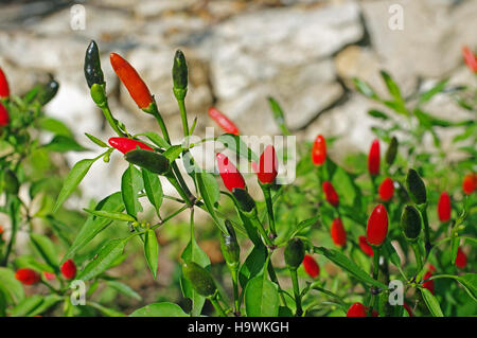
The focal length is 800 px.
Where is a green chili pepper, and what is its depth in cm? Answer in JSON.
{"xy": [93, 66], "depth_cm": 34.4}
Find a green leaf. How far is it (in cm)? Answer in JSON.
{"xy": [348, 266], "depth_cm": 33.4}
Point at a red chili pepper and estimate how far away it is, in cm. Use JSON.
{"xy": [131, 81], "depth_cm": 35.2}
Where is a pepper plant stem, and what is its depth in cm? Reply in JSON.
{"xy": [296, 292], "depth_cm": 34.6}
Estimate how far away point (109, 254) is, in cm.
33.7
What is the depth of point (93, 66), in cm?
34.4
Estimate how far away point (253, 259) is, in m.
0.35
